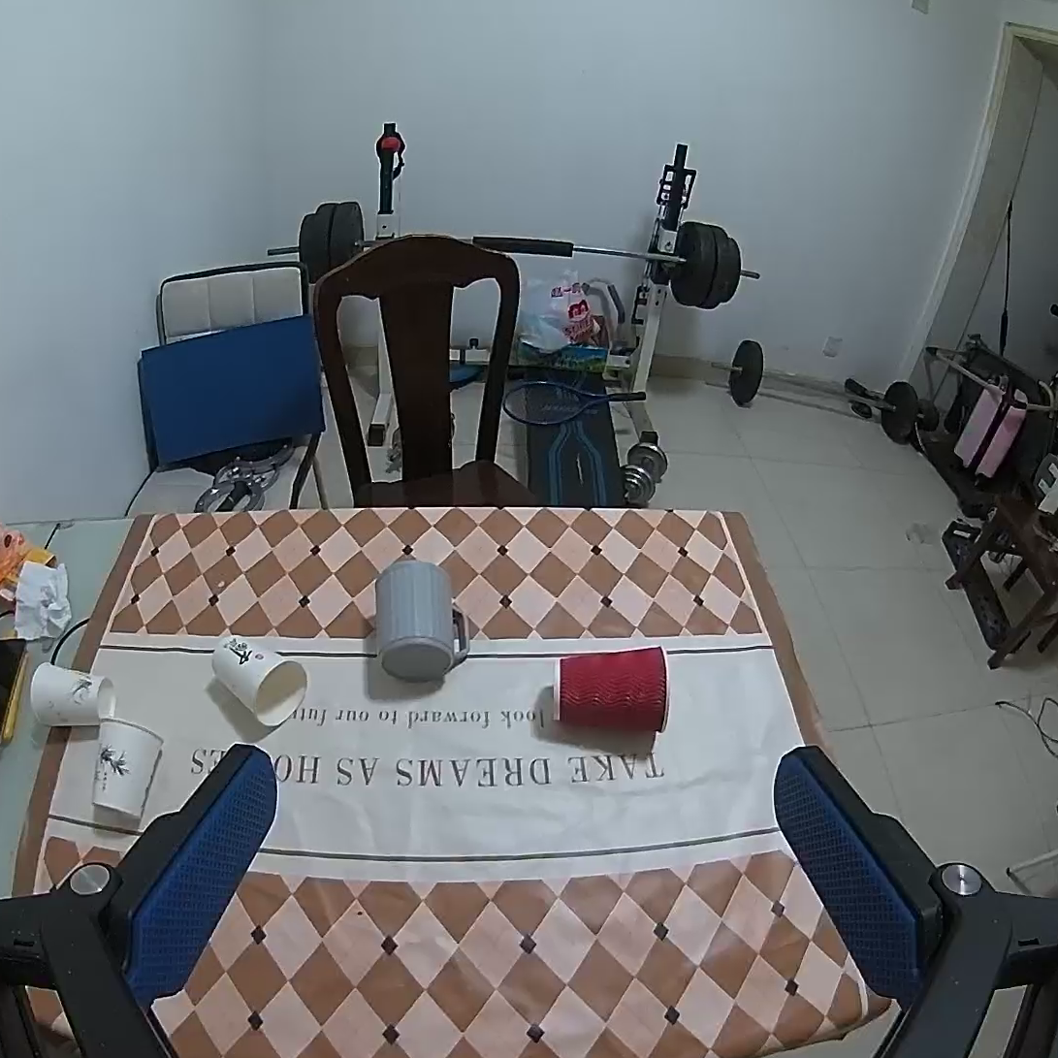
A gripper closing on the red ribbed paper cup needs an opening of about 11 cm.
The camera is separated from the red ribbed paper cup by 56 cm.
